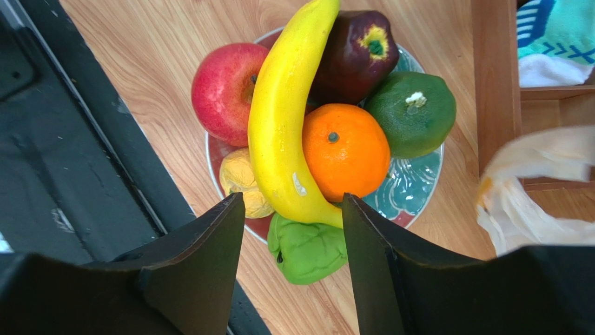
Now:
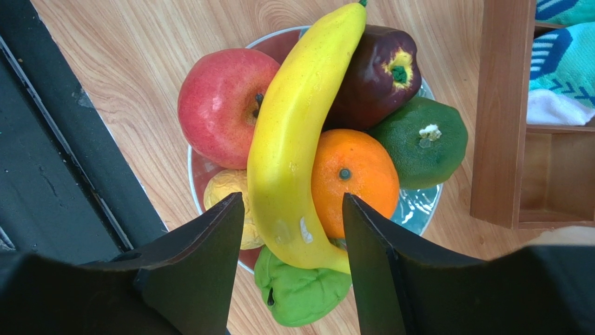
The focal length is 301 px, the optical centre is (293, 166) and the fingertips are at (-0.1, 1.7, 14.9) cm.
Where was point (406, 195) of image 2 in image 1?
[408, 167]
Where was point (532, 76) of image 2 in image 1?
[522, 42]
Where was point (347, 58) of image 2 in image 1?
[324, 36]
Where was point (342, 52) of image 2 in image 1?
[318, 31]
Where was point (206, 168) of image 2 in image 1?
[221, 153]
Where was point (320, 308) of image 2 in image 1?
[323, 262]
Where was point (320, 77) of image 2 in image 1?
[300, 52]
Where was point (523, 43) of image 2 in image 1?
[507, 13]
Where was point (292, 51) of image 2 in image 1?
[278, 38]
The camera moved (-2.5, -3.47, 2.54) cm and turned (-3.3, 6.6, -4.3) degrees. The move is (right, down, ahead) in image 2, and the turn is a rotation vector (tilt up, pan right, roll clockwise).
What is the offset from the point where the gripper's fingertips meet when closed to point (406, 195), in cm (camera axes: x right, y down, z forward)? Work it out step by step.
In image 1: (408, 167)
Lens distortion: small
Without the rotation = (408, 167) rotated by (3.3, -6.6, 4.3) degrees = (370, 157)
Parallax in y = 157 - 195 = -38 px
Pixels from centre = 157 - 166 = -9 px
Depth = (focal length × move down - pixels from centre × move ahead) / parallax = (301 × (-3.47) - (-9) × 2.54) / (-38) = (-1044.47 - (-22.86)) / (-38) = -1021.61 / (-38) = 26.9 cm
Right of the camera = (x - centre x) × depth / focal length = (406 - 293) × 26.9 / 301 = 10.1 cm
Down from the camera = (y - centre y) × depth / focal length = (195 - 166) × 26.9 / 301 = 2.6 cm
From the fingertips = (right, down, depth) - fingertips = (10.1, 2.6, 26.9) - (-0.1, 1.7, 14.9) = (10.2, 0.9, 12.0) cm
Between the fingers? no
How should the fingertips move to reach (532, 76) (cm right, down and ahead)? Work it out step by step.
In image 1: (522, 42)
Lens distortion: small
Without the rotation = (522, 42) rotated by (3.3, -6.6, 4.3) degrees = (484, 47)
Parallax in x = 484 - 532 = -48 px
Pixels from centre = 484 - 293 = 191 px
Depth = (focal length × move right - pixels from centre × move ahead) / parallax = (301 × (-2.5) - 191 × 2.54) / (-48) = (-752.5 - 485.14) / (-48) = -1237.64 / (-48) = 25.8 cm
Right of the camera ≈ 20.7 cm
Down from the camera ≈ -7.9 cm
From the fingertips = (right, down, depth) - fingertips = (20.7, -7.9, 25.8) - (-0.1, 1.7, 14.9) = (20.8, -9.6, 10.9) cm
Between the fingers? no
